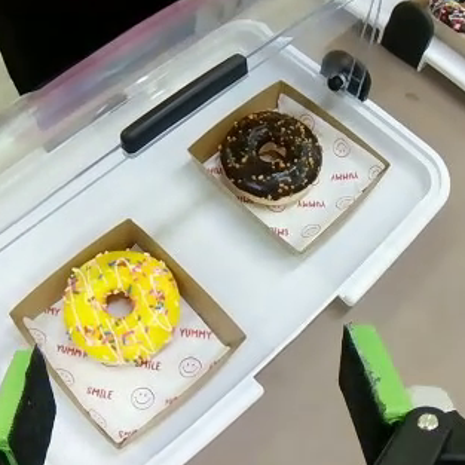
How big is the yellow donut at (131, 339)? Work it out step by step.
True span: about 9.1 cm
Opposite edges: (64, 308), (179, 308)
Apparent span = 179 - 64 = 115 px
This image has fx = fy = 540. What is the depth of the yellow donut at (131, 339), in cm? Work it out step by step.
Distance = focal length * true span / apparent span = 540 * 9.1 / 115 = 42.7 cm
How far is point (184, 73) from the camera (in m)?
0.329
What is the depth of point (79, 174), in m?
0.293
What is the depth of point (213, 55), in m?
0.334
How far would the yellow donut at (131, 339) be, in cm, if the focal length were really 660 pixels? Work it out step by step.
Distance = focal length * true span / apparent span = 660 * 9.1 / 115 = 52.2 cm
